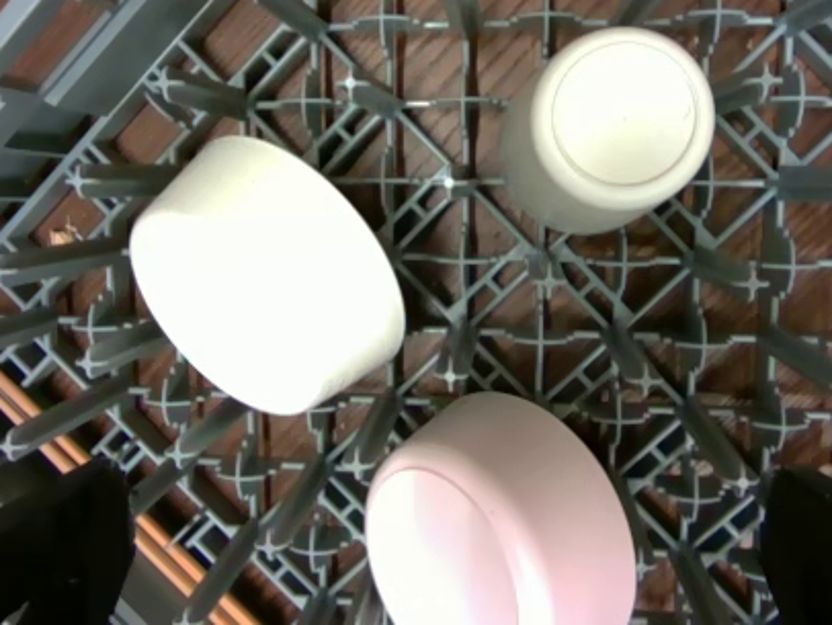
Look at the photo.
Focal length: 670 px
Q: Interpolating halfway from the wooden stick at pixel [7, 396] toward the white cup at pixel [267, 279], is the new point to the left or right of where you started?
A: right
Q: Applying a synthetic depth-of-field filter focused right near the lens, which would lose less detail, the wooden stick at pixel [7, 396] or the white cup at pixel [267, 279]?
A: the white cup
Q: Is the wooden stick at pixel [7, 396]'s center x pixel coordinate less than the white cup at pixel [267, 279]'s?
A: yes
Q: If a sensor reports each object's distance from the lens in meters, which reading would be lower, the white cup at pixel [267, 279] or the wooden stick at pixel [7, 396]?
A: the white cup
